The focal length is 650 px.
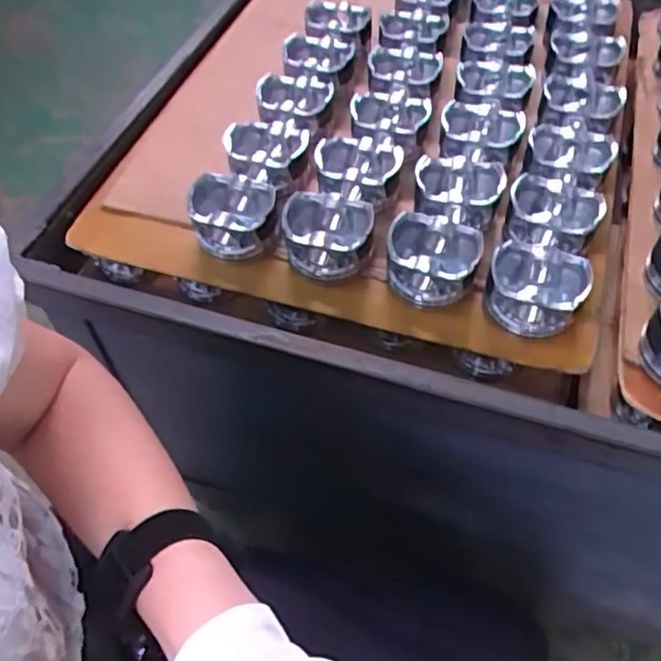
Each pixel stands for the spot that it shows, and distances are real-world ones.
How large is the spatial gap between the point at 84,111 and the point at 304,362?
4.937 ft

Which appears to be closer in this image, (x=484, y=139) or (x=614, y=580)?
(x=484, y=139)

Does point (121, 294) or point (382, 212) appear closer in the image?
point (121, 294)

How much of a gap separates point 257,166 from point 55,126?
137.8cm

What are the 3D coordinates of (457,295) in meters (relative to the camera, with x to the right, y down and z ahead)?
(0.111, -0.031, 0.565)

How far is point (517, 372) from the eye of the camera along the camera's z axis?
0.609 metres

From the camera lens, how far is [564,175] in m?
0.617

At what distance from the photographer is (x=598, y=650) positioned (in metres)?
1.010

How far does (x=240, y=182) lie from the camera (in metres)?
0.603

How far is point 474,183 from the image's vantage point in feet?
2.057

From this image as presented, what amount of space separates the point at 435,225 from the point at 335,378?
0.163 metres

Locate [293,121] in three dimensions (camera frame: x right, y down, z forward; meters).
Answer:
(-0.038, -0.215, 0.665)

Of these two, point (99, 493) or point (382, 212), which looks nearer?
point (99, 493)

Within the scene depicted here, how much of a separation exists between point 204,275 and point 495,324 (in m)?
0.267

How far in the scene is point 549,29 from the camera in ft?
2.530

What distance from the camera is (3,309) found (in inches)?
11.08

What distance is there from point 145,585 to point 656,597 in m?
0.648

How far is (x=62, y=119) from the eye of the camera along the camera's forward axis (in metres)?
1.745

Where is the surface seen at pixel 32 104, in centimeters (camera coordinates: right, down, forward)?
(-81.6, -61.8, 177.8)

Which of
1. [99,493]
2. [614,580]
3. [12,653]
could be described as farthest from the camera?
[614,580]

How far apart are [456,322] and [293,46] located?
38.7 centimetres

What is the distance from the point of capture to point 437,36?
2.458 ft

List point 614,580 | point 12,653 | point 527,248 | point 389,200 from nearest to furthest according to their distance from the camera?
point 12,653 < point 527,248 < point 389,200 < point 614,580
